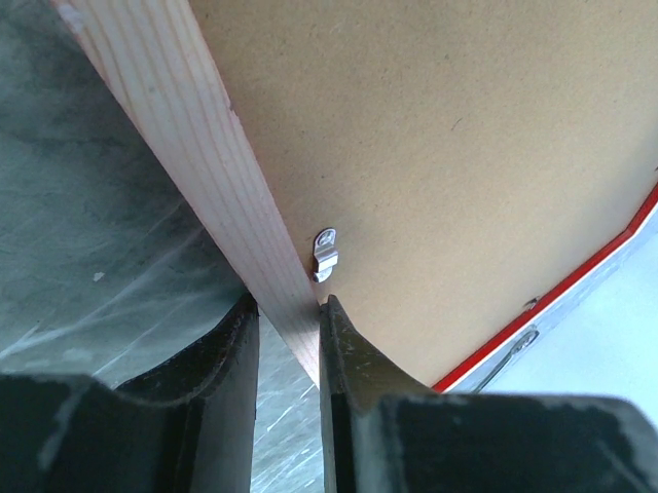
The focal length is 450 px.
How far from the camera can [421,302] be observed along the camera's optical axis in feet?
0.781

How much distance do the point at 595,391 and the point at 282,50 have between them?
0.811 metres

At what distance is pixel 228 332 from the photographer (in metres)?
0.103

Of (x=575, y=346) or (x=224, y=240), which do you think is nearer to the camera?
(x=224, y=240)

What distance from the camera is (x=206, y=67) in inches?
3.06

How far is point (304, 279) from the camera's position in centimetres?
14.1

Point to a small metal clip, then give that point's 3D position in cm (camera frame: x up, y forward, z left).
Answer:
[325,254], at (-0.3, 14.8, 0.1)

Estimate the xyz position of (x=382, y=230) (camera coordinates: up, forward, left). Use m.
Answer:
(0.006, 0.162, -0.019)

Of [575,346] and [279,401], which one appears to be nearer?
[279,401]

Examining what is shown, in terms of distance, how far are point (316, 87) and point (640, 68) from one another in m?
0.180

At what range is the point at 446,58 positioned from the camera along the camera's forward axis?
0.119 m

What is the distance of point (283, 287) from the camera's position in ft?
0.442

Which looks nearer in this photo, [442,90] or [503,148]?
[442,90]

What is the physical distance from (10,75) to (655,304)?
2.835ft

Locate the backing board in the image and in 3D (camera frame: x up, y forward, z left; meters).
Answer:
(492, 135), at (0.040, 0.162, -0.059)

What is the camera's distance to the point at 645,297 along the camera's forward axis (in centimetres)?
72.1

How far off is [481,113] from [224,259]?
0.096 m

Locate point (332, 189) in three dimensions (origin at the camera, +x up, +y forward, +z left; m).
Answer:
(0.016, 0.129, -0.001)

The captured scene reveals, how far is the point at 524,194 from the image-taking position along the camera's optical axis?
22.1cm
